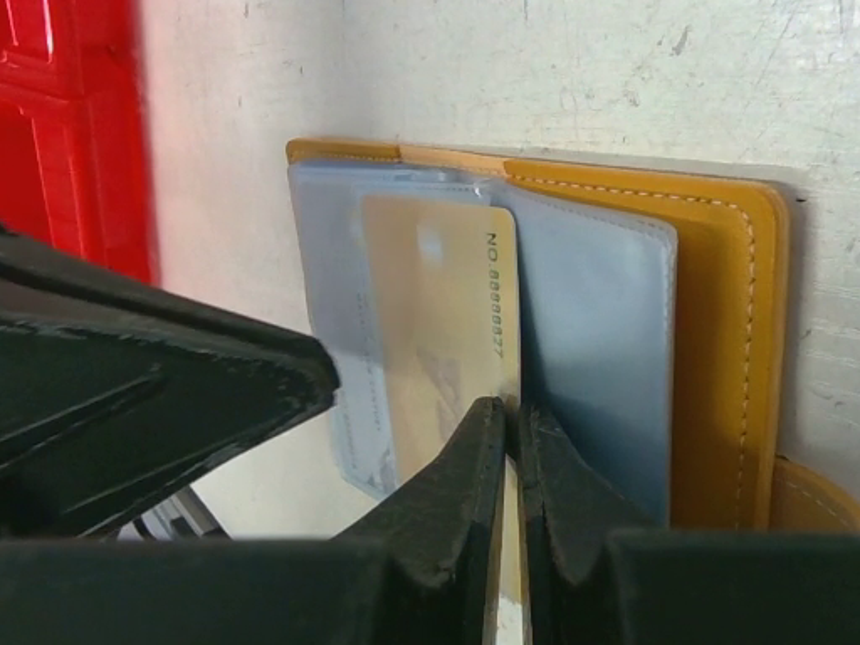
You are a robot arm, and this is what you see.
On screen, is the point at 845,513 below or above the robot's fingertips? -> below
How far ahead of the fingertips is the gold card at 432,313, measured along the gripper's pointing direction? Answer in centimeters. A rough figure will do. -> 2 cm
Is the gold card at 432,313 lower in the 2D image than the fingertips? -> no
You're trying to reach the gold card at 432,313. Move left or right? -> left
